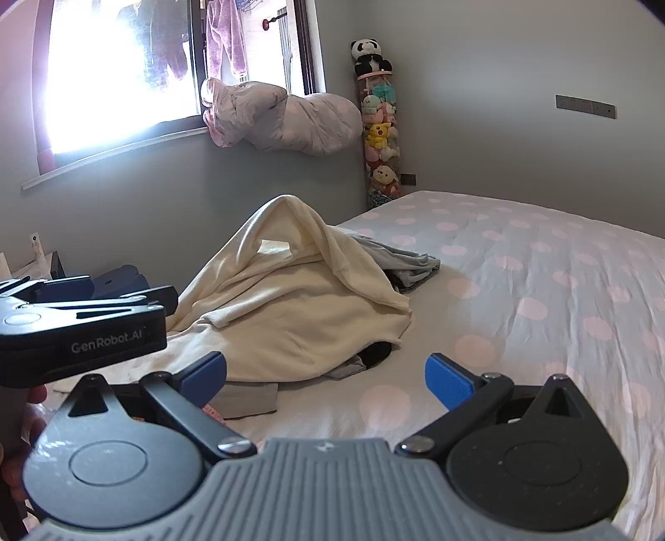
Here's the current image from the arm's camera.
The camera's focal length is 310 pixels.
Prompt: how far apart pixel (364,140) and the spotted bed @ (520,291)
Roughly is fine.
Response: Around 1.9m, point to point.

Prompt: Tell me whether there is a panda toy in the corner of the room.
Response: Yes, a panda toy sits in the corner on top of a column of other plush toys.

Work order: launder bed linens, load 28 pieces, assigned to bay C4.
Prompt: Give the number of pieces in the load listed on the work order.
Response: 28 pieces

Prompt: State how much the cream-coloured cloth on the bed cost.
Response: I can't tell what the cream-coloured cloth cost from a photo.

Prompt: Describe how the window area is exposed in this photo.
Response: The window is overexposed, with bright daylight washing out much of the view outside.

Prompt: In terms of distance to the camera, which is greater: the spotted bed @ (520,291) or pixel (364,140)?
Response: Farther: pixel (364,140)

